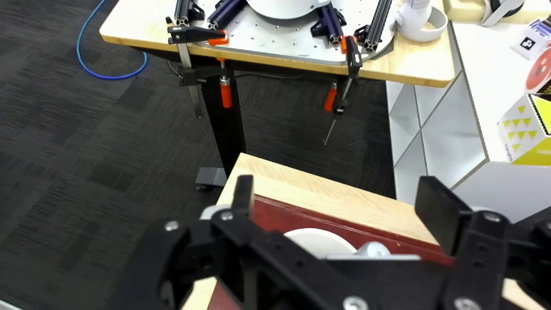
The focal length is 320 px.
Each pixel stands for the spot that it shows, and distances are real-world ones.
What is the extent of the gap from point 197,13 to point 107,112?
3.809 ft

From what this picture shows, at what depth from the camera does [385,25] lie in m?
0.615

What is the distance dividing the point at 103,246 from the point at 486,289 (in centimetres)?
140.0

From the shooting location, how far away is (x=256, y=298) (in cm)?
10.0

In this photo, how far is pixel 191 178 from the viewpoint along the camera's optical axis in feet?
4.543

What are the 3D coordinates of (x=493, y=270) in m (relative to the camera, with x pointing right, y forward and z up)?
(0.057, 0.083, -0.030)

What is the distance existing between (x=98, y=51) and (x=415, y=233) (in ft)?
6.325

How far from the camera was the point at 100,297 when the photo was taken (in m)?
1.137

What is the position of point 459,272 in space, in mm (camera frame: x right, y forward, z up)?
(46, 80, -29)

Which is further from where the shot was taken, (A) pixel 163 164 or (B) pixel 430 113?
(A) pixel 163 164

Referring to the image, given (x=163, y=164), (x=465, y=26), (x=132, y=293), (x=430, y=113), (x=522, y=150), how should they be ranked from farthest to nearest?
(x=163, y=164) > (x=430, y=113) > (x=465, y=26) > (x=522, y=150) > (x=132, y=293)

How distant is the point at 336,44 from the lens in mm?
599

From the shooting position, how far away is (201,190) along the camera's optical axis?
134.3 cm

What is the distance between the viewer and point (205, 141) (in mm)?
1486

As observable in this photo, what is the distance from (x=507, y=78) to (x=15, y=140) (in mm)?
1940

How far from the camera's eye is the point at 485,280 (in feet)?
0.256

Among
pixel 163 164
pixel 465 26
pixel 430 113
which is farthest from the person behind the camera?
pixel 163 164

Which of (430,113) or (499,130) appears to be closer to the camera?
(499,130)

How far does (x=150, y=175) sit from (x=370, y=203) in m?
1.195

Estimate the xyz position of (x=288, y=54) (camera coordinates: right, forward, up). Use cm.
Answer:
(2.1, 58.9, 19.1)

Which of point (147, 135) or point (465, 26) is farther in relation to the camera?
point (147, 135)

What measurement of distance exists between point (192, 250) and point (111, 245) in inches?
51.87

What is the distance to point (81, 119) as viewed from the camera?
5.025 ft
